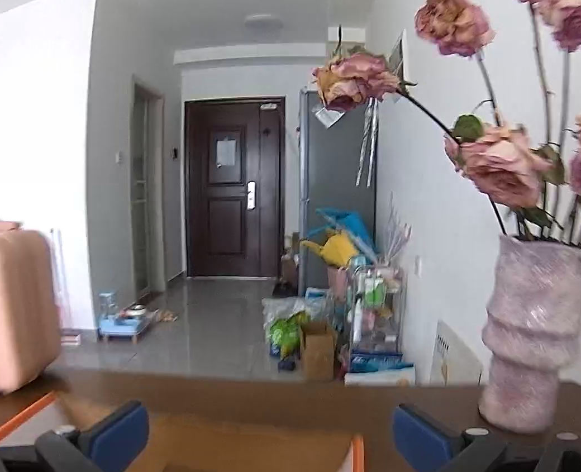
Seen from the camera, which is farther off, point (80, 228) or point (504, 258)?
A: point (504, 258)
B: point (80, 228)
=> B
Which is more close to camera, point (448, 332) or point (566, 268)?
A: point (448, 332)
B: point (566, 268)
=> B
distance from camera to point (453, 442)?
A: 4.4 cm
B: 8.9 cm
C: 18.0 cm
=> B
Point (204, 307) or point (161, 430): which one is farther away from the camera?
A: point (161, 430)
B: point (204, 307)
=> B
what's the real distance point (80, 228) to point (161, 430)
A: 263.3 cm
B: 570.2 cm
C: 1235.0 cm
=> A
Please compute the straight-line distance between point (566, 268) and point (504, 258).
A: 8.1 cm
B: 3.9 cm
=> A
